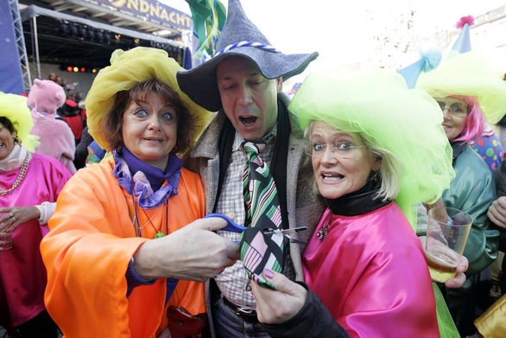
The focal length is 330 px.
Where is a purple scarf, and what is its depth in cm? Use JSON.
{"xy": [147, 178], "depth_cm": 93.6}
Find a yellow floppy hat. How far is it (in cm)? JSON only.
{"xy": [127, 79], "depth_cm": 96.9}
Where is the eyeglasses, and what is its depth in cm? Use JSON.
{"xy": [335, 149], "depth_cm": 82.4}
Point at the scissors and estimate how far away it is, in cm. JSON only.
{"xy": [230, 224], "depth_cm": 70.6}
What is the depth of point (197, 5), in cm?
112.5
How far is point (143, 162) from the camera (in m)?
0.95
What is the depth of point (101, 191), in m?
0.85
